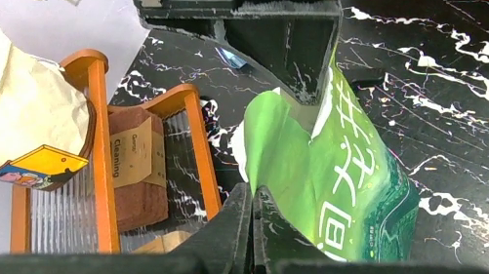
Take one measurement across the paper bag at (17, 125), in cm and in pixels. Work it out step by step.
Real size ~ 12.7 cm
Endpoints: (15, 183), (20, 50)
Size in the image = sqrt((20 - 15)**2 + (183 - 50)**2) = 133 px
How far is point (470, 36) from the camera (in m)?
0.412
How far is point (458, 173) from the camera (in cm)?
37.9
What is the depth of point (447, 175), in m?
0.382
